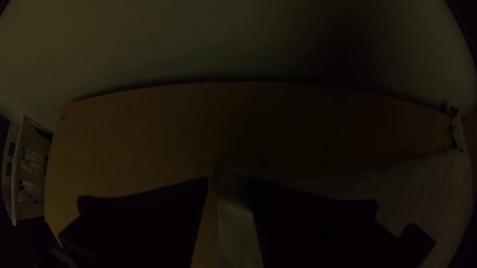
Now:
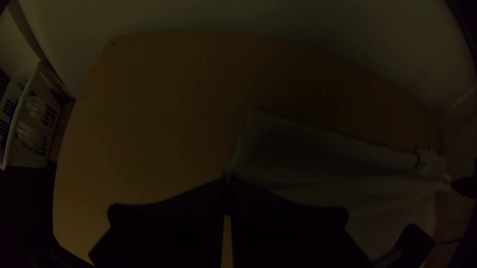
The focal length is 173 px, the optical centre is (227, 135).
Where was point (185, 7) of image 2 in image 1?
[122, 46]
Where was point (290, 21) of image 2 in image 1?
[327, 38]
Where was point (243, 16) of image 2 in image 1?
[229, 40]
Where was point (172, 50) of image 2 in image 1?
[115, 138]
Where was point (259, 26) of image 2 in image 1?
[265, 54]
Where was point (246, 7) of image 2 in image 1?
[231, 21]
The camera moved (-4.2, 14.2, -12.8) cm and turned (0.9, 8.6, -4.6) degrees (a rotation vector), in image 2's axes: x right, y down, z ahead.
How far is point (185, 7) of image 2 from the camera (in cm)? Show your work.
Match in image 1: (122, 46)
Lens distortion: too large to triangulate
Estimated depth: about 24.8 cm
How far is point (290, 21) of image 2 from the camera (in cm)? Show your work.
Match in image 1: (327, 38)
Lens distortion: too large to triangulate
Estimated depth: about 26.2 cm
